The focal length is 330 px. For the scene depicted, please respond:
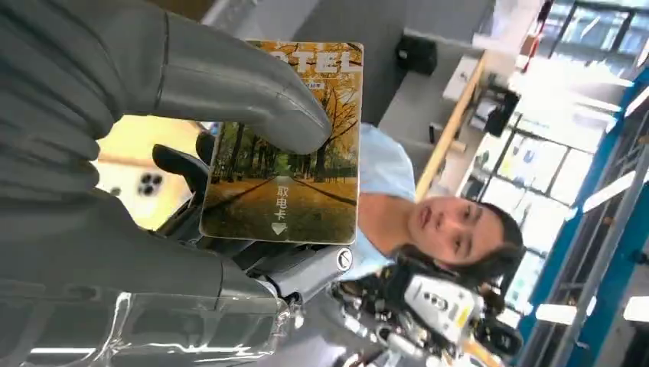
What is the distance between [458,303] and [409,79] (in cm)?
200.6

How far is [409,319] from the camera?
5.398 ft

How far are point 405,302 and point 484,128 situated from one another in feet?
5.668

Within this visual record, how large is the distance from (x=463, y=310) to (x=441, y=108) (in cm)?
171.8

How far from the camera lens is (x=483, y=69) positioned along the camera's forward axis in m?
2.616

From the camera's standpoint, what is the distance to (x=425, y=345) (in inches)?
63.56

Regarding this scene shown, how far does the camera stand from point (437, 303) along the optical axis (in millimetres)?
1623

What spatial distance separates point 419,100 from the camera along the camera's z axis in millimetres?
2827

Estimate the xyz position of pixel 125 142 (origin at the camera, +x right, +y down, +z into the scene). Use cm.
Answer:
(-27.3, -6.0, 44.9)

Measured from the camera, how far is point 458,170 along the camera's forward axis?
2.782 metres

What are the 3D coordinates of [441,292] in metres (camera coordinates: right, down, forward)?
(0.576, 0.527, 1.633)

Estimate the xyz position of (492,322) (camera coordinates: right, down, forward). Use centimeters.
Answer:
(78.7, 64.0, 154.2)

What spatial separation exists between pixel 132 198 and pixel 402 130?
8.403 ft

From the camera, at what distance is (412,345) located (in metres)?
1.634

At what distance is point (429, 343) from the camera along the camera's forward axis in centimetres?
160.7

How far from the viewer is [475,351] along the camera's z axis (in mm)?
1497
